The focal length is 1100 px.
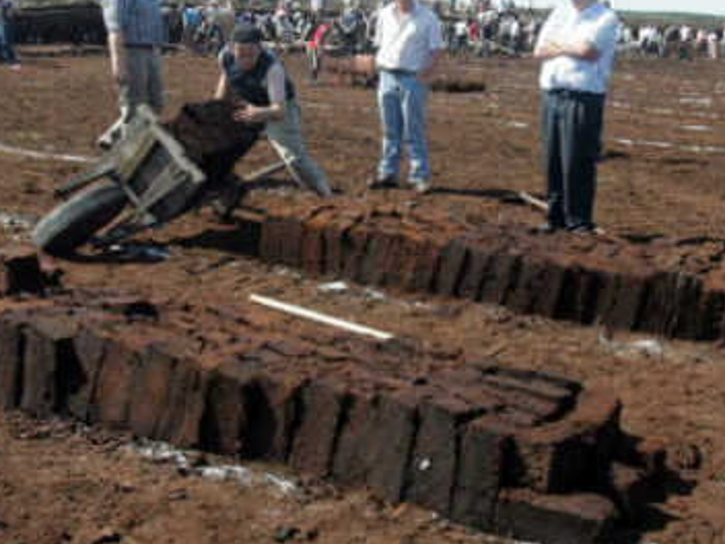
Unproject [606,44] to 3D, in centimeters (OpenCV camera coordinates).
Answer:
(177, -165, 796)

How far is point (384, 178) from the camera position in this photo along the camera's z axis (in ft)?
34.3

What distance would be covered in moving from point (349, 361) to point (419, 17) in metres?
5.94

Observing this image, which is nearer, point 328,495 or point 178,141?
point 328,495

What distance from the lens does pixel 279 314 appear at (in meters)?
6.59

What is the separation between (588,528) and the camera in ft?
12.9

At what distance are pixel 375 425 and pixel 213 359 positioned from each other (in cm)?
77

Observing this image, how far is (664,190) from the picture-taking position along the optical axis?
38.7 ft

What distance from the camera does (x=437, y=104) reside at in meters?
21.2

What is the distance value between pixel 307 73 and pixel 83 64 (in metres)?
5.81

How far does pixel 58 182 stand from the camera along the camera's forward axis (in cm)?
1038

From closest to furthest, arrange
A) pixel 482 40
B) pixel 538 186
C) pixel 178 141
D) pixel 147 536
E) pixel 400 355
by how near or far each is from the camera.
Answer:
pixel 147 536, pixel 400 355, pixel 178 141, pixel 538 186, pixel 482 40

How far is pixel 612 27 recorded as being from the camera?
7.99 m

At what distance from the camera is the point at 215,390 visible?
4.57 meters

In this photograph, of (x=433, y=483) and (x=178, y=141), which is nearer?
(x=433, y=483)

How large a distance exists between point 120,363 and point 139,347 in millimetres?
152

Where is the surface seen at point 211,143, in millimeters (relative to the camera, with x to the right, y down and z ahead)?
(-1102, -937, 7903)

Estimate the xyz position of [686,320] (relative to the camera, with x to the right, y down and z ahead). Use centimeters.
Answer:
(189, 28, 651)

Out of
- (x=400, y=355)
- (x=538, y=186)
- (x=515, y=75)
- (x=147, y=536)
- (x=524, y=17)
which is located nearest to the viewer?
(x=147, y=536)

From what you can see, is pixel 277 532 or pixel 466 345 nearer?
pixel 277 532

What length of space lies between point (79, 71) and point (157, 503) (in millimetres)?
21877

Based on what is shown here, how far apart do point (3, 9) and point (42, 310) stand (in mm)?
22878

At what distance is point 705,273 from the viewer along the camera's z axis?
6.54 meters
